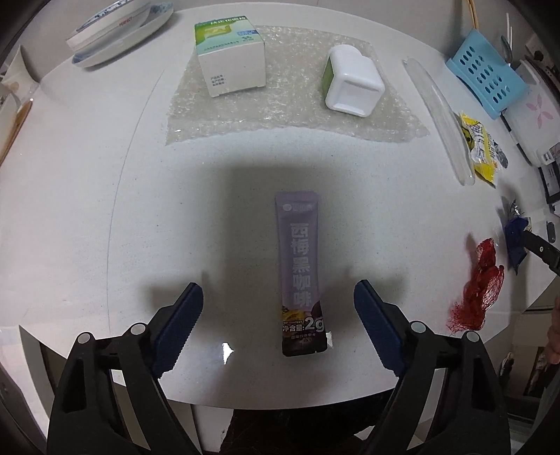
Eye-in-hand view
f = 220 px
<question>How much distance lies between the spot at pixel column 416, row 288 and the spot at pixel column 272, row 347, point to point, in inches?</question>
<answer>Around 4.5 in</answer>
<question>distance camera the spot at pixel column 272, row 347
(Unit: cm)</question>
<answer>Around 11.9 cm</answer>
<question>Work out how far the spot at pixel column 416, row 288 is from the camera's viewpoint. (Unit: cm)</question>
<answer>Around 13.5 cm</answer>
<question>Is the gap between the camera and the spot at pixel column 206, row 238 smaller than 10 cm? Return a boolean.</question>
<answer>False</answer>
